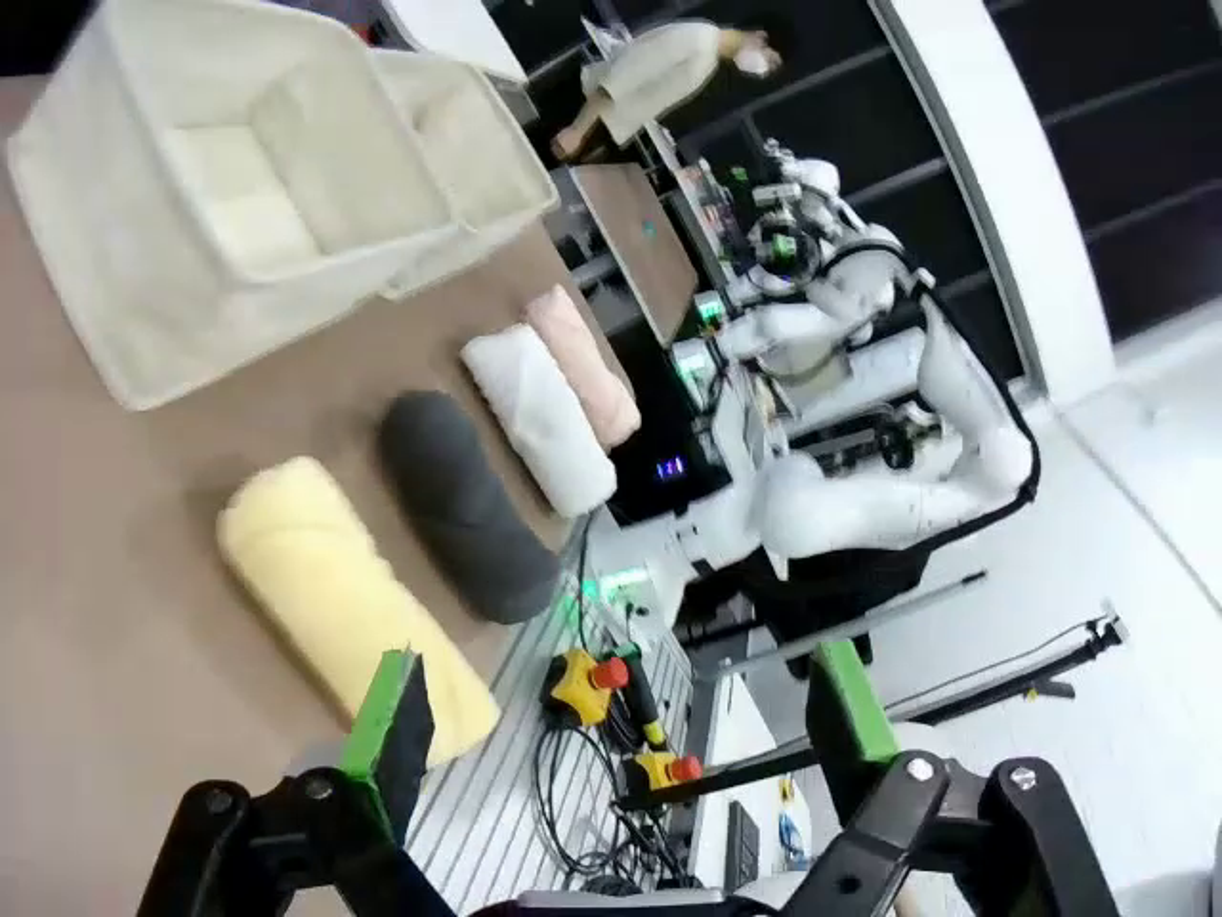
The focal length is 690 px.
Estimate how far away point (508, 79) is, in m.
1.370
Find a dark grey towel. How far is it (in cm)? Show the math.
Location: (461, 501)
Endpoints: (395, 400), (532, 618)
Span in the image = √((532 - 395)² + (618 - 400)²) = 257 px
Physical span ≈ 21.0 cm
Distance from the camera = focal length · physical span / span in the image = 690 · 21.0 / 257 = 56.4 cm
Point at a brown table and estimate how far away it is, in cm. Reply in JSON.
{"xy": [77, 575], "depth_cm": 27.9}
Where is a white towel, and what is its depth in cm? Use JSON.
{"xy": [539, 409], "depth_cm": 70.1}
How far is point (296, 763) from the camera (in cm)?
35.8
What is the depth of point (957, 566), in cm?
325.3
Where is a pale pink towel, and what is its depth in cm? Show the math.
Location: (583, 352)
Endpoints: (543, 294), (629, 436)
Span in the image = √((629 - 543)² + (436 - 294)²) = 166 px
Physical span ≈ 21.9 cm
Distance from the camera = focal length · physical span / span in the image = 690 · 21.9 / 166 = 91.0 cm
